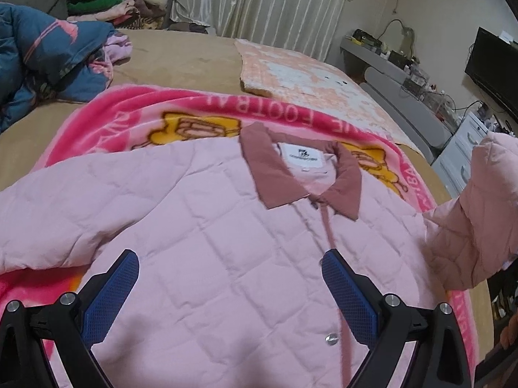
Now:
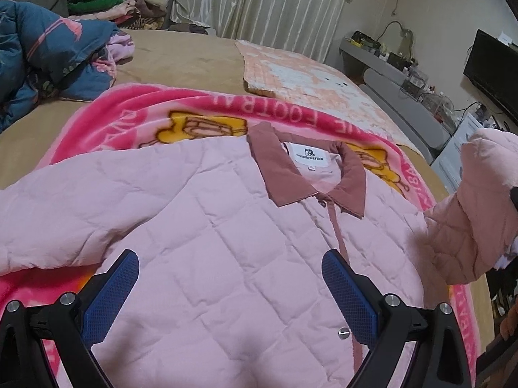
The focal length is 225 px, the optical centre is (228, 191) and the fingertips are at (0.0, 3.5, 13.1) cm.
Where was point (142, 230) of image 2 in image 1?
[129, 232]
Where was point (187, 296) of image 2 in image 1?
[171, 298]
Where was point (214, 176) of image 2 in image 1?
[203, 178]
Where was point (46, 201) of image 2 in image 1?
[43, 203]
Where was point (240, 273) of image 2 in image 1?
[226, 276]
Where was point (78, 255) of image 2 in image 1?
[67, 256]
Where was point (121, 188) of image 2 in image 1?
[112, 191]
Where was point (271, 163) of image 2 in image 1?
[262, 165]
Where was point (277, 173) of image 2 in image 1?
[268, 174]
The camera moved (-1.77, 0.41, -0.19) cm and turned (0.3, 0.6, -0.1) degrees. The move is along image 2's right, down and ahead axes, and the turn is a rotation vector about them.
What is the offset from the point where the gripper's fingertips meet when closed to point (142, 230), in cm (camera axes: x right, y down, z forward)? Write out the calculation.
Same point in image 1: (129, 232)
Lens distortion: too large to triangulate
Depth ≈ 23.1 cm
Right of the camera ≈ -9.5 cm
Down from the camera ≈ 4.3 cm
From the fingertips = (right, down, depth) − fingertips = (-9.5, 4.3, 23.1) − (0.0, 3.5, 13.1) = (-9.5, 0.8, 10.0) cm
Between the fingers? no
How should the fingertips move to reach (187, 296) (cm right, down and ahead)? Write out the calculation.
Same point in image 1: (171, 298)
Lens distortion: too large to triangulate
Depth ≈ 20.0 cm
Right of the camera ≈ -4.1 cm
Down from the camera ≈ 10.3 cm
From the fingertips = (right, down, depth) − fingertips = (-4.1, 10.3, 20.0) − (0.0, 3.5, 13.1) = (-4.1, 6.8, 6.9) cm
Between the fingers? no
